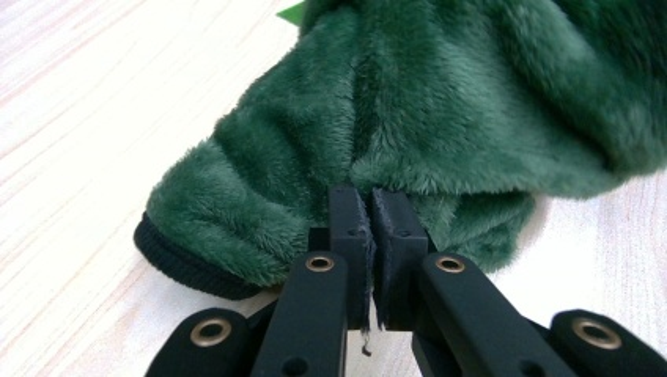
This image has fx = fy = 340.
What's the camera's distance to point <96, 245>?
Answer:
14.2 cm
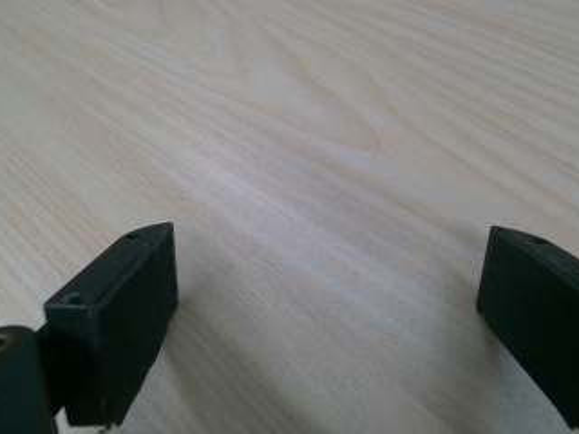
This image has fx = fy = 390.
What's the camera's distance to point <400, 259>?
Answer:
10.9 cm
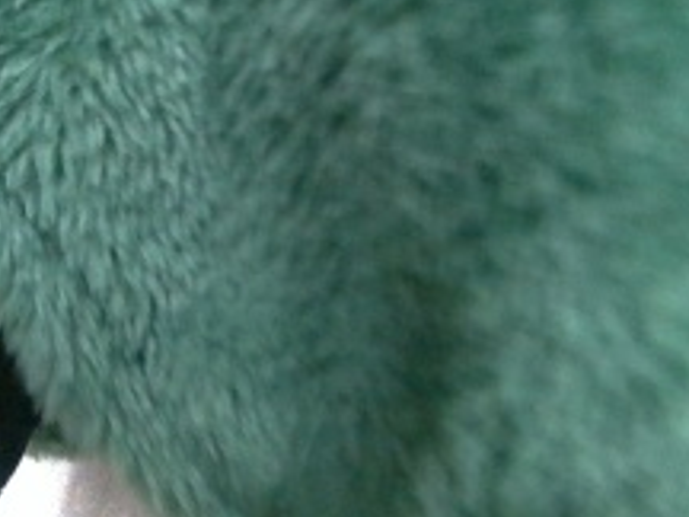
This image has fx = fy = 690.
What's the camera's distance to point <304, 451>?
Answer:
7.5 cm
